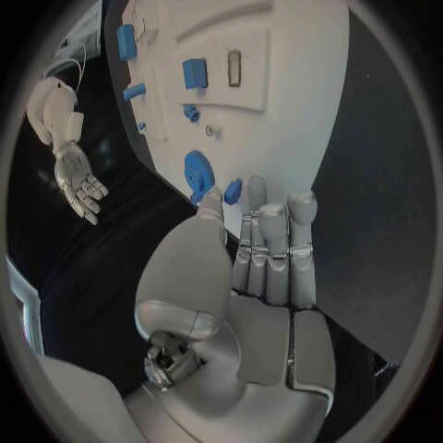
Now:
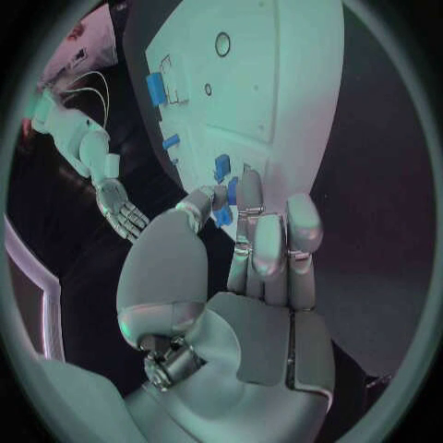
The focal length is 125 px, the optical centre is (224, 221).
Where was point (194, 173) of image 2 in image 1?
[163, 133]
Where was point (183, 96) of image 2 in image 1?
[151, 26]
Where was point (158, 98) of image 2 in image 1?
[127, 51]
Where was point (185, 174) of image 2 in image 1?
[154, 144]
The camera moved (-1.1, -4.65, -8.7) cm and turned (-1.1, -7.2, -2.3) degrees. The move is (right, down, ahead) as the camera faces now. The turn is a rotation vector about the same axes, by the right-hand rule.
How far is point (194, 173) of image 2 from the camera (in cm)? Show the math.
Match in image 1: (163, 133)
Lens distortion: too large to triangulate
Depth by eye: about 29.7 cm
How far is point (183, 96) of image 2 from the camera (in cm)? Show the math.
Match in image 1: (151, 26)
Lens distortion: too large to triangulate
Depth by eye: about 15.8 cm
